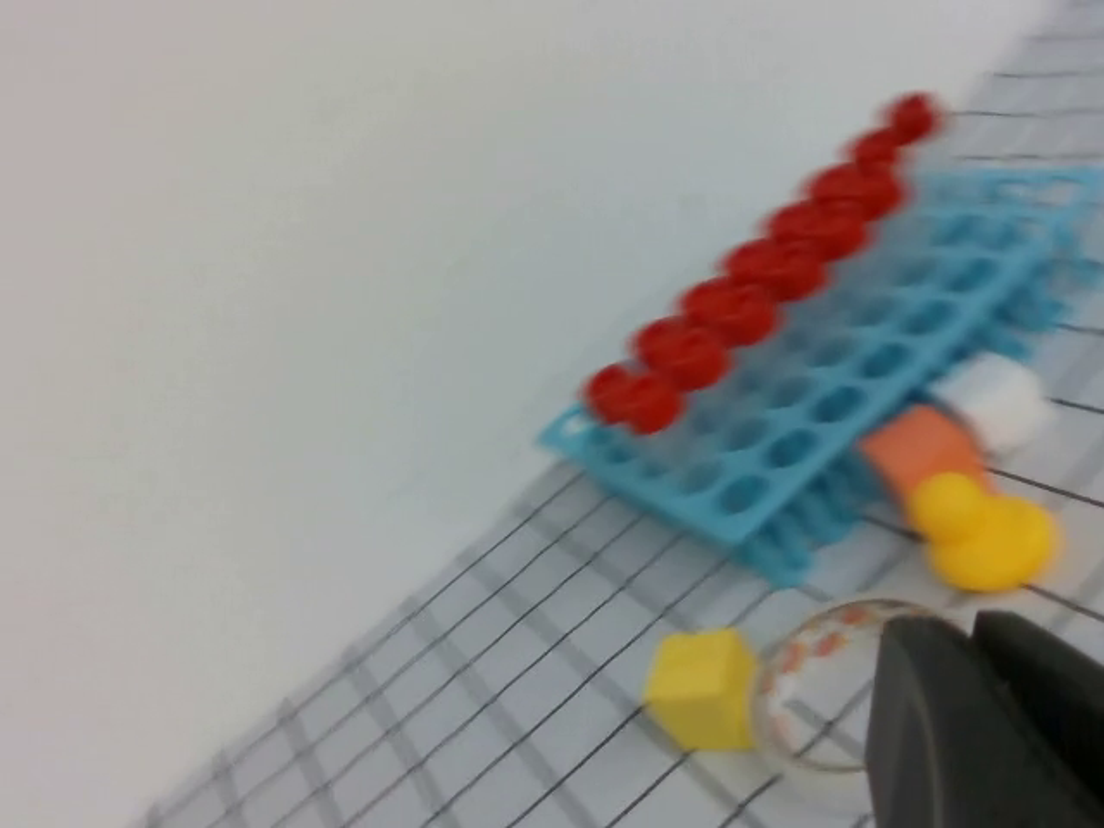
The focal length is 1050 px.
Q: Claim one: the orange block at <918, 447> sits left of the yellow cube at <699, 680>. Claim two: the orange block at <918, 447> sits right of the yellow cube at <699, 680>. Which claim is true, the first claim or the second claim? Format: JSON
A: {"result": "the second claim"}
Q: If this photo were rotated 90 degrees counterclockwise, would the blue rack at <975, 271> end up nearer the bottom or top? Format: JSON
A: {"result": "top"}
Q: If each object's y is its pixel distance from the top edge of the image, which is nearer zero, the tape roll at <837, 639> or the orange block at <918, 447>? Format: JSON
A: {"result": "the orange block"}
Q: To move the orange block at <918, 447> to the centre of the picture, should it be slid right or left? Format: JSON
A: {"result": "left"}
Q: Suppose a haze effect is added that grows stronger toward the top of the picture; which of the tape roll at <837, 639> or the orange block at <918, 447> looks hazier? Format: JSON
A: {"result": "the orange block"}
